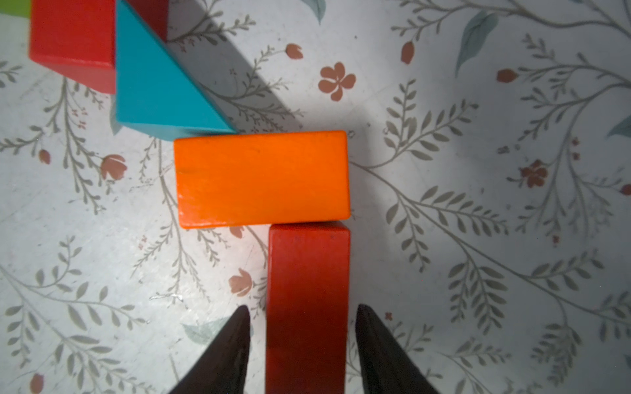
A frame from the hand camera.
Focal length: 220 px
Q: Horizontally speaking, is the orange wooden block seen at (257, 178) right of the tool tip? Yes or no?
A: No
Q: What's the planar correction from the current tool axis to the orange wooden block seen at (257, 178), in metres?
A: 0.017m to the left and 0.058m up
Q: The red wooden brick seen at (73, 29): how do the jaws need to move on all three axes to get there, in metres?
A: 0.078m to the left, 0.101m up and 0.026m forward
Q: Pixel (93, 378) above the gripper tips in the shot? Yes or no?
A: No
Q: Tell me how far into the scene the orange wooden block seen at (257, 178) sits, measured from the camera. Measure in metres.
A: 0.077m
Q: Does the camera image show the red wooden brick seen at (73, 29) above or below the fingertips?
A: Above
